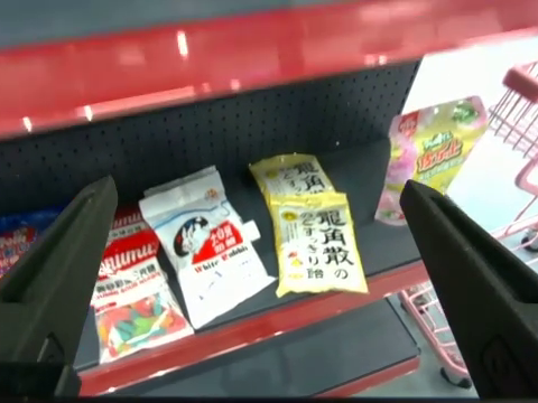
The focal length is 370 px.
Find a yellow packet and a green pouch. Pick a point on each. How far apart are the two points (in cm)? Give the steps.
Yellow packet: at (317, 242), depth ≈ 56.3 cm
Green pouch: at (436, 151), depth ≈ 53.6 cm
Difference in the image plane ≈ 21.7 cm
Depth difference = 56.3 - 53.6 = 2.7 cm
Straight-line distance = √(difference in the image plane² + depth difference²) = √(21.7² + 2.7²) = 21.9 cm
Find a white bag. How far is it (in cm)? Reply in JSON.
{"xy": [206, 246], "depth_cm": 54.2}
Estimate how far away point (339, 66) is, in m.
0.225
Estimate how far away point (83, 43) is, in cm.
18.7
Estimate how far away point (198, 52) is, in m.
0.203
